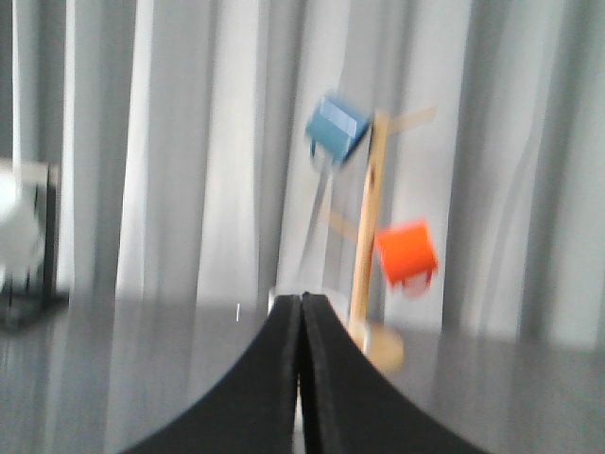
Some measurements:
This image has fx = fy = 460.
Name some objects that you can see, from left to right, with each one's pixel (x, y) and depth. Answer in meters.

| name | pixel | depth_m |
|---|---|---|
| gray curtain | [176, 129] | 0.783 |
| blue mug | [338, 128] | 0.604 |
| wooden mug tree | [383, 346] | 0.617 |
| orange mug | [407, 255] | 0.596 |

